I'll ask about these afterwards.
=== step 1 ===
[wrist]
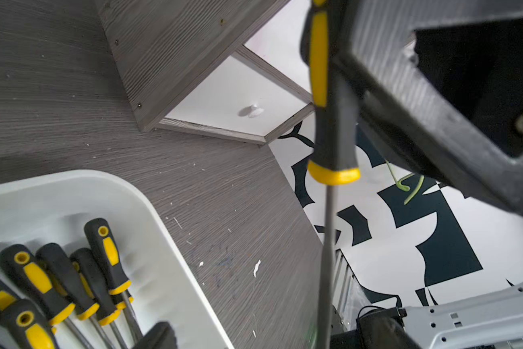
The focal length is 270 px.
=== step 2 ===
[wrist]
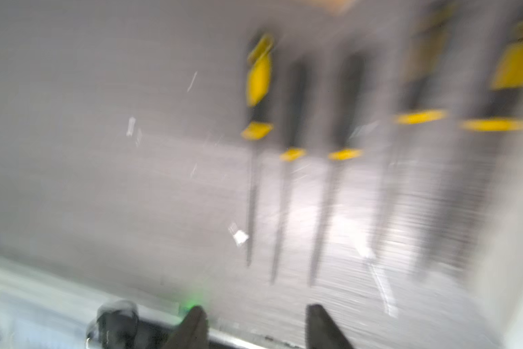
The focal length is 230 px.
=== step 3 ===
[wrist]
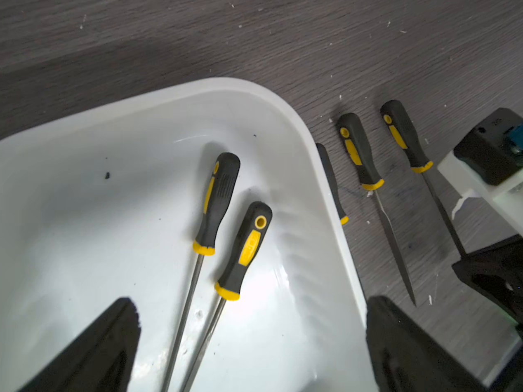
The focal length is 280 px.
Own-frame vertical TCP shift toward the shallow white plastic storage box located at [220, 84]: up
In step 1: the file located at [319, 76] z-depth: 7 centimeters
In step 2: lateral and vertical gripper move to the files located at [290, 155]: 3 centimeters right; 3 centimeters up
